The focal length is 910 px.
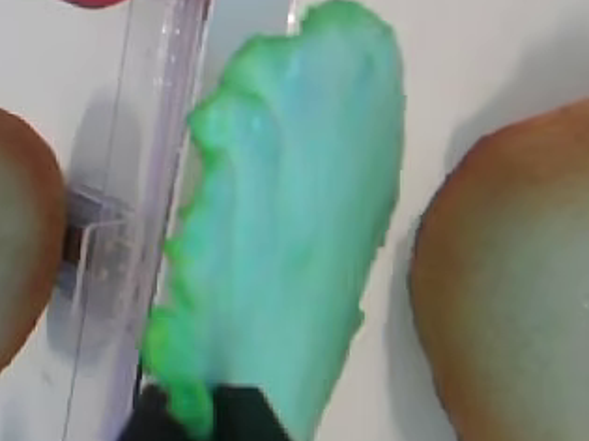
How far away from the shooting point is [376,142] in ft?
0.507

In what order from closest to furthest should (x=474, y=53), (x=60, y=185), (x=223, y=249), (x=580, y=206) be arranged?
(x=223, y=249)
(x=580, y=206)
(x=474, y=53)
(x=60, y=185)

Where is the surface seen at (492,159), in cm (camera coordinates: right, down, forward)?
(4.2, -1.3, 20.2)

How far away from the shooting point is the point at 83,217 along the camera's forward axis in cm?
29.3

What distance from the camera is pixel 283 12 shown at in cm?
24.5

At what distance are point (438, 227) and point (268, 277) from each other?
3.25 inches

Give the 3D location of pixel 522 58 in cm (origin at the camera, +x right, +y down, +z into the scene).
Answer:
(5.1, -3.6, 21.4)

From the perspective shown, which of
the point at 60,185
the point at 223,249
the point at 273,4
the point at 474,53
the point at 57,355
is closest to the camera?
the point at 223,249

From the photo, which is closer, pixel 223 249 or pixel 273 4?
pixel 223 249

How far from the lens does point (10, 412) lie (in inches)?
13.00

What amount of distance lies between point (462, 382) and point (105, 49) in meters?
0.153

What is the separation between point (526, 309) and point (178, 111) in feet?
0.399

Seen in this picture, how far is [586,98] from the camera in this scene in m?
0.207

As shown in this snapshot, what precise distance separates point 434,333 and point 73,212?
5.37 inches

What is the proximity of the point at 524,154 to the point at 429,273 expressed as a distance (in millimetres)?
34

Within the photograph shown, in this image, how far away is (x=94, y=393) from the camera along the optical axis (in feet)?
0.987

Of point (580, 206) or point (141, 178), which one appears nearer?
point (580, 206)

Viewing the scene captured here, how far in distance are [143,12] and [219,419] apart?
19.3cm

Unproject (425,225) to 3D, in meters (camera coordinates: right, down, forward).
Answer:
(0.030, 0.001, 0.214)

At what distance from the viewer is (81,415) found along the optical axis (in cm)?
30.5

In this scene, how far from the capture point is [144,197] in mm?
281

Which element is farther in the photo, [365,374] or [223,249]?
[365,374]

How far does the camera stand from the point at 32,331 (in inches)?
12.50
